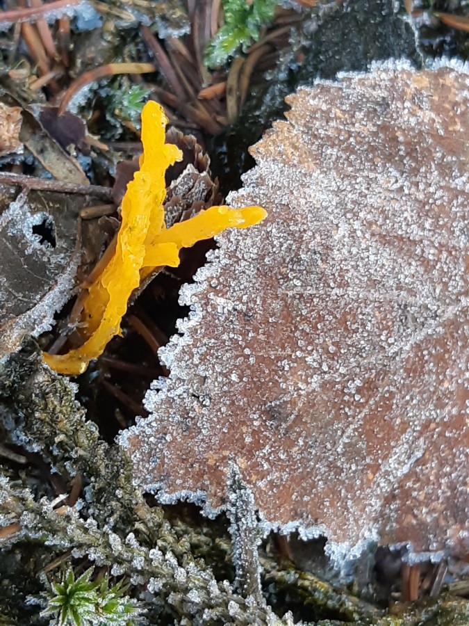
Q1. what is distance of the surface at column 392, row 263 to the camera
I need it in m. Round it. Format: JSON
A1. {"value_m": 0.12}

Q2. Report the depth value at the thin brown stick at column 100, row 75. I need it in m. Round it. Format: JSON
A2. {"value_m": 0.13}

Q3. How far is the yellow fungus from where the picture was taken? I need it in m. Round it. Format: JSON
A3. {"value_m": 0.11}

